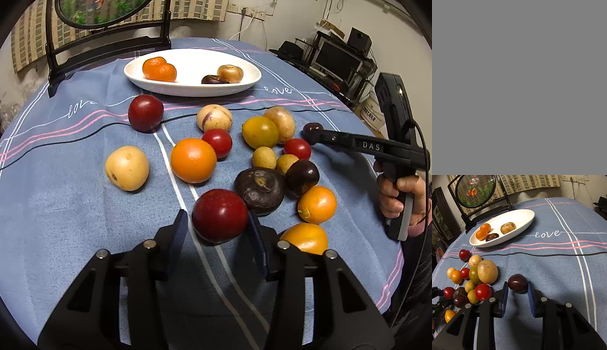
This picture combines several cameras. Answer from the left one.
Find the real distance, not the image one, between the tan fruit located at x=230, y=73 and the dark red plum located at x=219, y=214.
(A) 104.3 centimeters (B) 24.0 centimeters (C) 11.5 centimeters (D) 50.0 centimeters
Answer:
(B) 24.0 centimeters
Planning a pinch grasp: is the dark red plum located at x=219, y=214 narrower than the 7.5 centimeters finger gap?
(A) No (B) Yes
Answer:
(B) Yes
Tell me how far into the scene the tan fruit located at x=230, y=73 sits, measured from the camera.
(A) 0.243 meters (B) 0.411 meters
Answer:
(A) 0.243 meters
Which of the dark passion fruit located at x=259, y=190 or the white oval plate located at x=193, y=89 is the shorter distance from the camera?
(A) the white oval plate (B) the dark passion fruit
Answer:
(B) the dark passion fruit
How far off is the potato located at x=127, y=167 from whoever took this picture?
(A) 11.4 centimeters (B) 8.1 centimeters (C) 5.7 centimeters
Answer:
(A) 11.4 centimeters
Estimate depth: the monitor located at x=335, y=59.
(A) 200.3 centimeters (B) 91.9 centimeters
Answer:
(B) 91.9 centimeters
